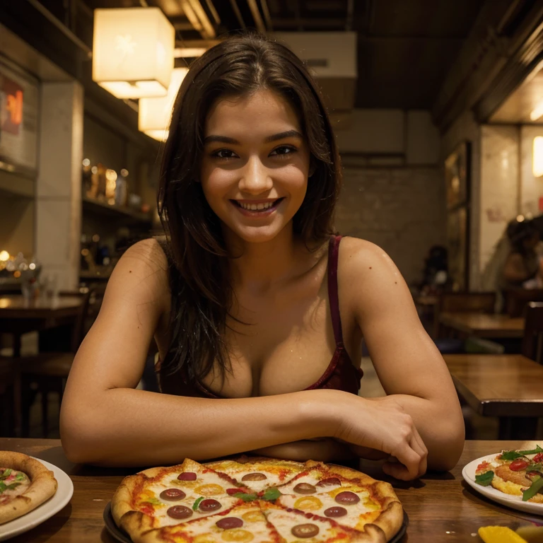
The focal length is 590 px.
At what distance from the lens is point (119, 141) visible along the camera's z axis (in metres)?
8.93

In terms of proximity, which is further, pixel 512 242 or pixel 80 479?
pixel 512 242

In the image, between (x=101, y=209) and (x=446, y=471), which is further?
(x=101, y=209)

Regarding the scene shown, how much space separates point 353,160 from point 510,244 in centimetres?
445

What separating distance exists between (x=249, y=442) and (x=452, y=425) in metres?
0.40

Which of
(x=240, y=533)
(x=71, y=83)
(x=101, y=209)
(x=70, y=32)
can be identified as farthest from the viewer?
(x=101, y=209)

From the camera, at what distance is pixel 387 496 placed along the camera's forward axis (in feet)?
2.75

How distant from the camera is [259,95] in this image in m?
1.29

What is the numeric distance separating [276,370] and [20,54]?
5452 millimetres

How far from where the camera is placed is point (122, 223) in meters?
9.11

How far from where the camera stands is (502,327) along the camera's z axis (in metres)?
3.79

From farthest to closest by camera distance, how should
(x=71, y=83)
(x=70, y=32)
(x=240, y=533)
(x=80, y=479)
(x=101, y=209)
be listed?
1. (x=101, y=209)
2. (x=71, y=83)
3. (x=70, y=32)
4. (x=80, y=479)
5. (x=240, y=533)

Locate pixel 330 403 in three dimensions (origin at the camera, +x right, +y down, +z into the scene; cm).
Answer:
(11, 24, 107)

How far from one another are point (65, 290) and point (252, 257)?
5310mm

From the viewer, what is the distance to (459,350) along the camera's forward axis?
4188 millimetres

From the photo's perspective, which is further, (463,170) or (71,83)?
(463,170)

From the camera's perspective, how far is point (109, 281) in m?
1.42

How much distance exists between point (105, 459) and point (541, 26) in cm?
529

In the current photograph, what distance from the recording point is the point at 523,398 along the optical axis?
5.94ft

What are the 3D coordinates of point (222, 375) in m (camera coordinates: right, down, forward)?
(-0.12, 0.25, 1.40)

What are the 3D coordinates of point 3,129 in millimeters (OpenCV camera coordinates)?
(-2641, -1399, 5840)

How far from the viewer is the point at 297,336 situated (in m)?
1.48

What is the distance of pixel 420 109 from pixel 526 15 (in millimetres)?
5545
